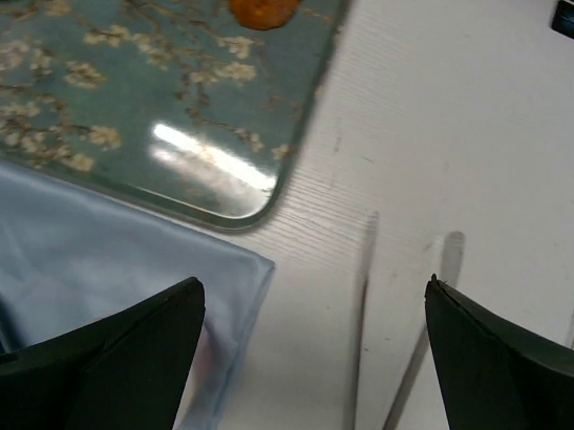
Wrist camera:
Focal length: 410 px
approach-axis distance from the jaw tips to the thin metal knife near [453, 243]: 16.3 cm
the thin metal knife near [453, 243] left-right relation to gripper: right
